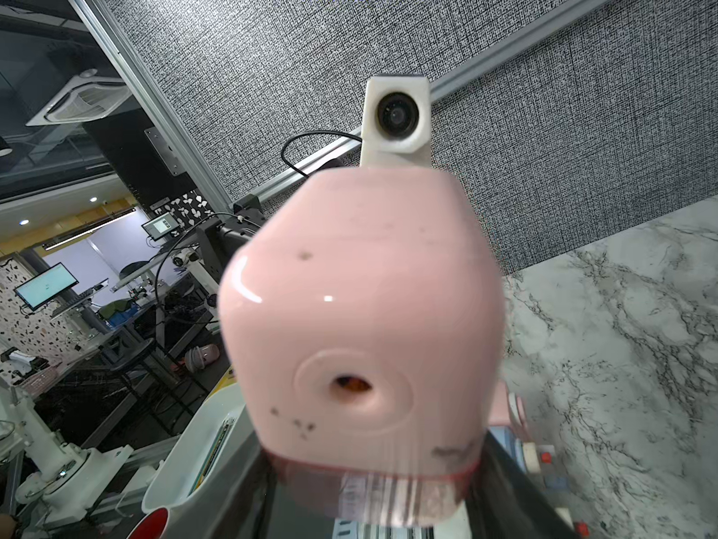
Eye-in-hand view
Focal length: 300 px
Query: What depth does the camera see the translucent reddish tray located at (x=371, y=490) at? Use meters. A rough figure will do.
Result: 0.07 meters
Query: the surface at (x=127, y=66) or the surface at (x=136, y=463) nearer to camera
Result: The surface at (x=127, y=66)
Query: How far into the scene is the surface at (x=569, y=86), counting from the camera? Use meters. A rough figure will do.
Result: 0.55 meters
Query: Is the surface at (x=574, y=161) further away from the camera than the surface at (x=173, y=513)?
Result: Yes
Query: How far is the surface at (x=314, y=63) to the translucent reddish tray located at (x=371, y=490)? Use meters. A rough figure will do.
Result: 0.67 meters
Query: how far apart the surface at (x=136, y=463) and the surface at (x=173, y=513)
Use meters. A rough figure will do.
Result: 0.42 meters
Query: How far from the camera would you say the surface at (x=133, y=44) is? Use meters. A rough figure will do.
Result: 0.61 meters
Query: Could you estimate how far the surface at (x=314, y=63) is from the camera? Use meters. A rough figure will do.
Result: 0.59 meters
